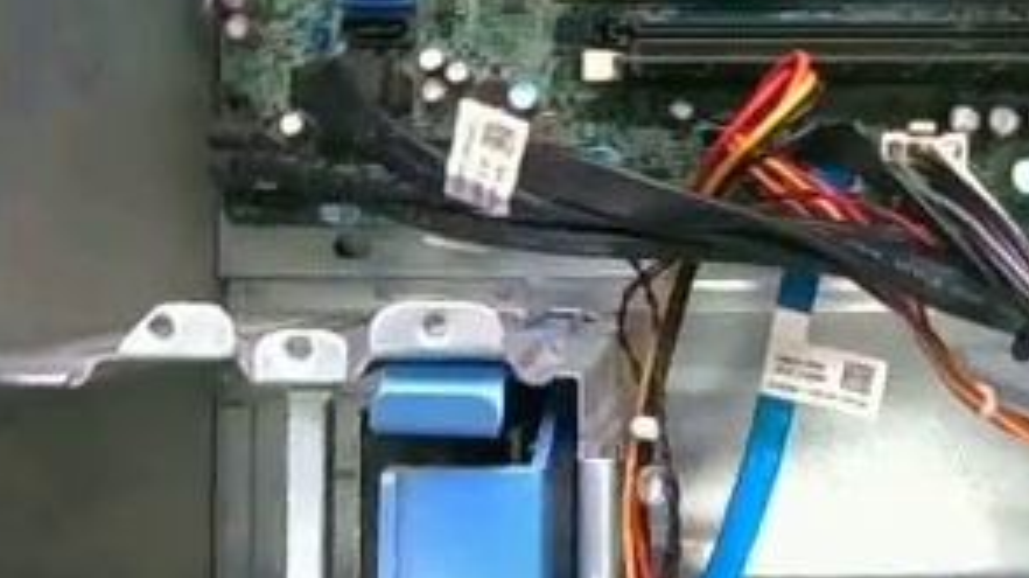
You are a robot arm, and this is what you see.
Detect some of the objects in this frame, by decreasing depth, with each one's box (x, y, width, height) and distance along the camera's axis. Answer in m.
1. black cable bundle: [214, 60, 804, 269]; 0.269 m
2. blue plastic latch: [368, 361, 140, 80]; 0.177 m

